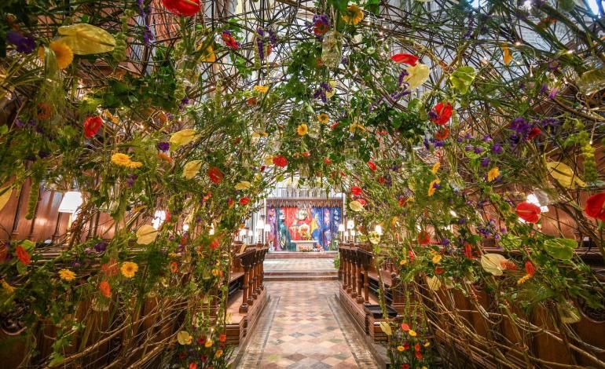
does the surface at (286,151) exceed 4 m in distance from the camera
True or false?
False

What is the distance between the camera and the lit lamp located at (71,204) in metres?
2.66

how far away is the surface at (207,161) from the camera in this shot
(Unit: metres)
1.61

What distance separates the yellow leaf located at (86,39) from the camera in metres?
1.15

